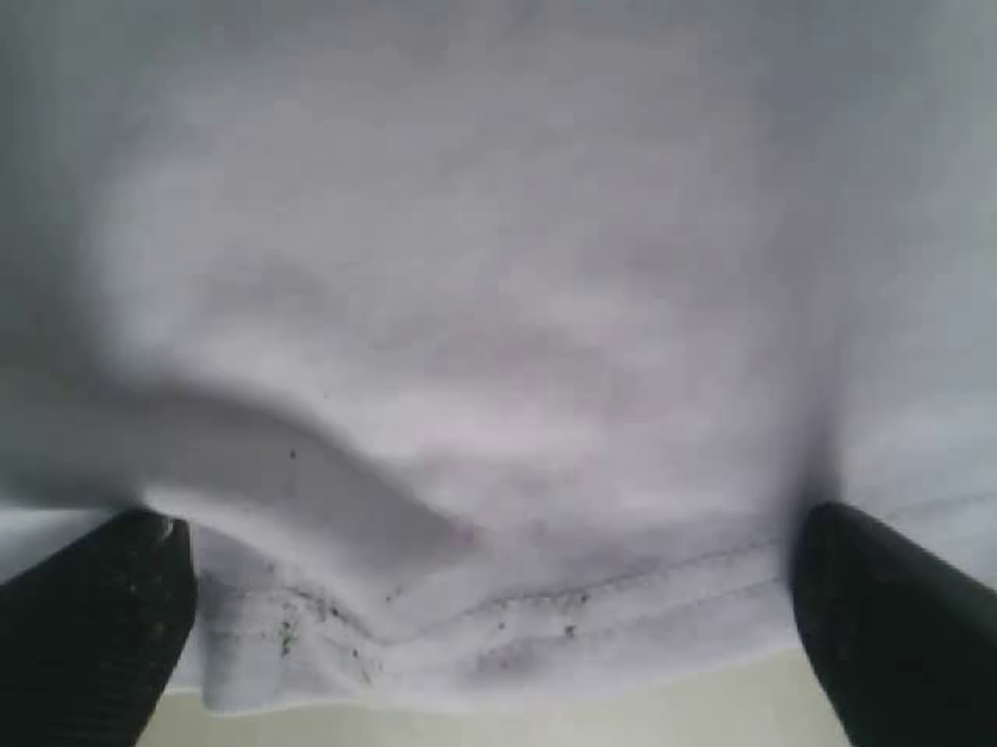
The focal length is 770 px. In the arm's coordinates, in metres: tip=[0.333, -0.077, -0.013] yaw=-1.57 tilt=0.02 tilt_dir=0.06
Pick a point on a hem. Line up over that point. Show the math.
Hem: at (544, 624)
Spot straight below the gripper: (492, 532)
Error right in the image: about 0.009 m
Error up in the image: about -0.016 m
Image right, in the arm's axes = (cos(yaw), sin(yaw)) = (cos(-1.57), sin(-1.57)) = (0.001, -1.000)
Image up, in the arm's axes = (-sin(yaw), cos(yaw)) = (1.000, 0.001)
Move = error right * image right + error up * image up = 0.009 * (0.001, -1.000) + (-0.016) * (1.000, 0.001) = (-0.016, -0.009) m
Goal = tip + move = (0.333, -0.077) + (-0.016, -0.009) = (0.317, -0.086) m
Distance to move = sqrt((-0.016)^2 + (-0.009)^2) = 0.018 m
Lined up to begin with (within 0.02 m)? 0.018 < 0.02, so yes
